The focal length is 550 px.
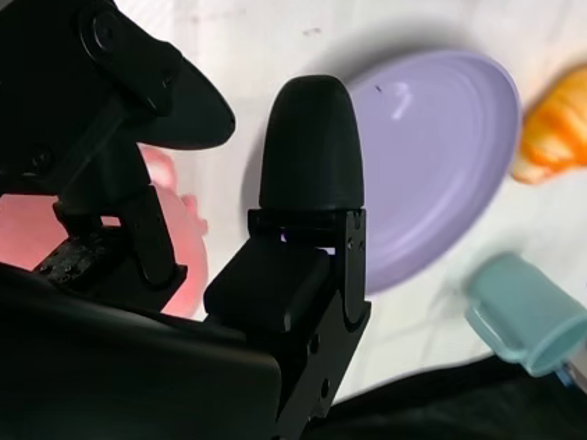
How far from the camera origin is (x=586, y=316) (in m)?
0.477

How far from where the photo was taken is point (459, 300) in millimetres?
541

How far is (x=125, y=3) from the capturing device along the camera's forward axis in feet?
0.800

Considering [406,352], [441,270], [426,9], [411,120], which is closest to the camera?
[426,9]

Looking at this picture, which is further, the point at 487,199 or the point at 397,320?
the point at 397,320

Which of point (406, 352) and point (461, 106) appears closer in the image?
point (461, 106)

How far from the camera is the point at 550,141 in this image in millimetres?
400

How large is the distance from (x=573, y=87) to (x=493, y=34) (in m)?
0.085

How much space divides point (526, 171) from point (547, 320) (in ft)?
0.450

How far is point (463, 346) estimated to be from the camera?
2.017ft

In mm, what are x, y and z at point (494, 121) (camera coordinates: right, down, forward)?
(136, -66, 373)

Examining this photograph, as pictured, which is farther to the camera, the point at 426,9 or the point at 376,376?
the point at 376,376

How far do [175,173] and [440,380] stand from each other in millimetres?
730

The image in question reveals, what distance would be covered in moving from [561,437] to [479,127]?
82.8 centimetres

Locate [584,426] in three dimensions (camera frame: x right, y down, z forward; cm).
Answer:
(54.6, 38.7, 100.8)

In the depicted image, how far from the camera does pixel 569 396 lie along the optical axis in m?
1.042

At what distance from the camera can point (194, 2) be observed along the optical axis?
25.7 centimetres

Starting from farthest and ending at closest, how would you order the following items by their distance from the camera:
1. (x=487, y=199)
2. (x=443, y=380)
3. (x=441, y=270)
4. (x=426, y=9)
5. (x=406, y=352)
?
(x=443, y=380)
(x=406, y=352)
(x=441, y=270)
(x=487, y=199)
(x=426, y=9)

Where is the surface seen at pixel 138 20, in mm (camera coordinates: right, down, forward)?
(-71, -91, 251)

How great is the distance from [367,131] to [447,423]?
2.281ft

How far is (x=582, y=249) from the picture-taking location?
0.606m

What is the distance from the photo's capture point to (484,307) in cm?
50.6

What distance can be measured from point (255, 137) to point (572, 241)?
42.1 cm
